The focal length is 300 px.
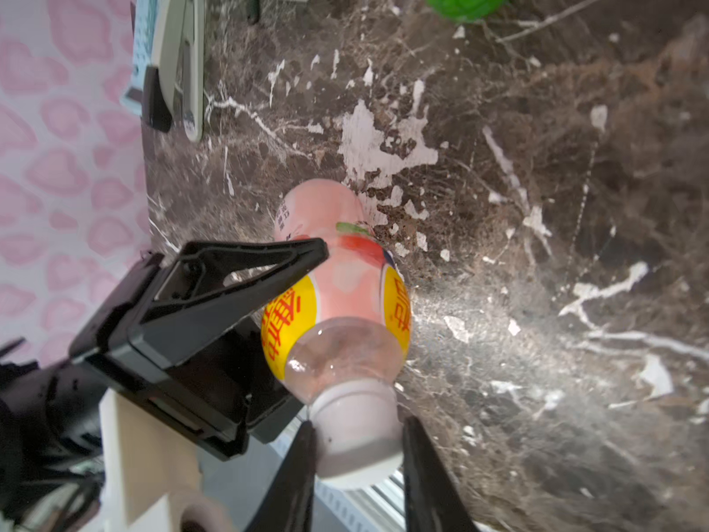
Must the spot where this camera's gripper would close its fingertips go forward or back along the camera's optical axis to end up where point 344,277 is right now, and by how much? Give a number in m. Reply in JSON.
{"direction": "forward", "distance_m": 0.028}

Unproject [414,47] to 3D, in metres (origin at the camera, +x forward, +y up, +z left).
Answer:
(0.208, 0.143, -0.042)

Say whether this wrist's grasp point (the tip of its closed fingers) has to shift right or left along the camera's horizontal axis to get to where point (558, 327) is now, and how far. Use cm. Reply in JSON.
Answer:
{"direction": "right", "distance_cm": 12.7}

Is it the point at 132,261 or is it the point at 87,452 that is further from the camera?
the point at 132,261

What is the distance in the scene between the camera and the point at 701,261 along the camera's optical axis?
0.14 metres

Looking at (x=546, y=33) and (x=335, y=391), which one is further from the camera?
(x=546, y=33)

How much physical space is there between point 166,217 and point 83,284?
0.23 m

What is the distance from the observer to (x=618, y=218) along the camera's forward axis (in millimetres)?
159

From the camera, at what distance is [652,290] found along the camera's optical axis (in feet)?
0.51

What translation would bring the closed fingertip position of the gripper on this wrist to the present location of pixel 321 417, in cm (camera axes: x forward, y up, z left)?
(0.1, 0.6, 1.2)

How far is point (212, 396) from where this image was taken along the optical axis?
0.14m

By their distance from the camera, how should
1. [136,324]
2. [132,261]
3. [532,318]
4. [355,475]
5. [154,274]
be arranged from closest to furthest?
[355,475]
[136,324]
[154,274]
[532,318]
[132,261]

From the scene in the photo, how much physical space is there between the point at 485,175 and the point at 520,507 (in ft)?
0.76

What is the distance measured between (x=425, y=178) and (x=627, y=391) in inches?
6.87

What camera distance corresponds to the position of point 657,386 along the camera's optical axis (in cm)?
16.2

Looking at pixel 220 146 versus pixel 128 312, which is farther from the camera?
pixel 220 146

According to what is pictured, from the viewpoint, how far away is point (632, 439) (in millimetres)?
173

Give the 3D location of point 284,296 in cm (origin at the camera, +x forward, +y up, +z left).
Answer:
(12.8, -1.2, 3.0)

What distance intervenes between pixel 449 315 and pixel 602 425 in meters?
0.11

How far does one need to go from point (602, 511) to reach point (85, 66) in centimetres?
79.6

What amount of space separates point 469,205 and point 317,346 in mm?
149

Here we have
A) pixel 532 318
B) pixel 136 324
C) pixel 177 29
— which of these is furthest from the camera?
pixel 177 29

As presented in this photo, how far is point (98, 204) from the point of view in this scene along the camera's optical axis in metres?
0.55

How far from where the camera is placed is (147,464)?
115 millimetres

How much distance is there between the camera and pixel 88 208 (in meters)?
0.54

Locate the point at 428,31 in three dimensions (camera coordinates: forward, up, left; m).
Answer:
(0.201, 0.148, -0.050)

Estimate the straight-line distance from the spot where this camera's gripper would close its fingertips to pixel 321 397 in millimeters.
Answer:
17
